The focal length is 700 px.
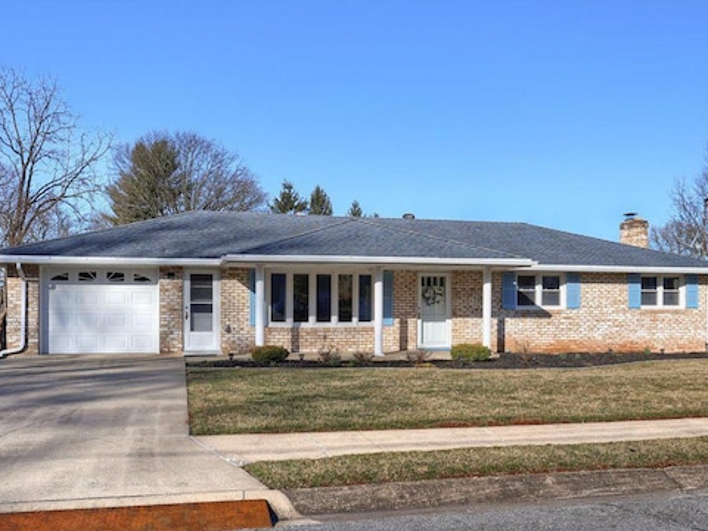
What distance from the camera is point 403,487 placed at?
20.1 ft

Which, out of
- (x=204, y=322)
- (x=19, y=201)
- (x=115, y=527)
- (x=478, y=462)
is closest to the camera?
(x=115, y=527)

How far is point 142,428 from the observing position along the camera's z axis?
8.59 m

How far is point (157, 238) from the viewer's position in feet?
63.5

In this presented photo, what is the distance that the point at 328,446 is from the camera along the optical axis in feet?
25.2

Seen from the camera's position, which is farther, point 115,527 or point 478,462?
point 478,462

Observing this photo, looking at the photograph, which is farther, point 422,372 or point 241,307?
point 241,307

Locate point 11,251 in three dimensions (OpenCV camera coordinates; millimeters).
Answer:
(-8339, -339, 17267)

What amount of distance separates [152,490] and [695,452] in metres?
5.57

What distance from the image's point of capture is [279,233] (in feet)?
67.0

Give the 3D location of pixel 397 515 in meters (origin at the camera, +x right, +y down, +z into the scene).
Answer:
(0.36, 2.05, 5.71)

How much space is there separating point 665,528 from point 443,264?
1256cm

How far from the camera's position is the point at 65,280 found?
1770cm

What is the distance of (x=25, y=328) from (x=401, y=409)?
38.1ft

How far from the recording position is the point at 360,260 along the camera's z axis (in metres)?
16.9

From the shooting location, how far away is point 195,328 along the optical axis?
18.1m

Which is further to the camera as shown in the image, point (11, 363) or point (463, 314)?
point (463, 314)

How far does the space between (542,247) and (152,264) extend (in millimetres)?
11624

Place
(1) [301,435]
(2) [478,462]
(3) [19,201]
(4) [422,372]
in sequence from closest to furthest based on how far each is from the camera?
(2) [478,462]
(1) [301,435]
(4) [422,372]
(3) [19,201]

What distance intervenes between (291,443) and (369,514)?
2233mm

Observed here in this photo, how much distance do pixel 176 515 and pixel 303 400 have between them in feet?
16.6

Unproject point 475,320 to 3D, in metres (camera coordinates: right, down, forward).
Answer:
(3.44, 1.57, 19.72)

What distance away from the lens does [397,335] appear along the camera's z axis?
756 inches
